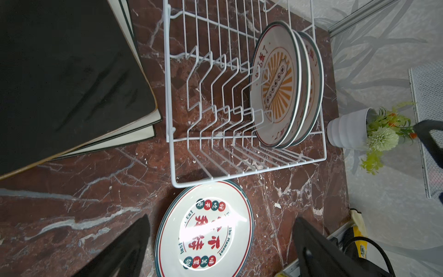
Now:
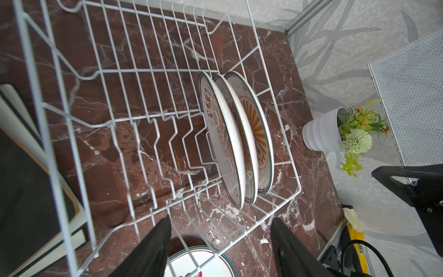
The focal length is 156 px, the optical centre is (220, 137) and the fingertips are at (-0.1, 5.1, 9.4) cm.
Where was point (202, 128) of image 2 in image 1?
[248, 83]
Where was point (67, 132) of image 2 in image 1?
[150, 52]
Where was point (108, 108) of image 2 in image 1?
[184, 43]
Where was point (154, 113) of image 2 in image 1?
[215, 59]
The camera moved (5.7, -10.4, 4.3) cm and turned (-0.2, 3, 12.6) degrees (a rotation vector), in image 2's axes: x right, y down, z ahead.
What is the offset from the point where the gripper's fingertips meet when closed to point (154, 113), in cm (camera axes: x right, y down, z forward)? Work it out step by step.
In image 1: (215, 59)
Lens distortion: small, but non-square pixels can throw off triangulation
Depth ≈ 29.7 cm
Right of the camera ≈ -12.6 cm
Down from the camera ≈ -4.4 cm
From the fingertips = (right, down, depth) - fingertips = (-12.6, -4.4, 29.7) - (-0.1, 5.1, 9.4) = (-12.5, -9.5, 20.3) cm
Between the fingers? no
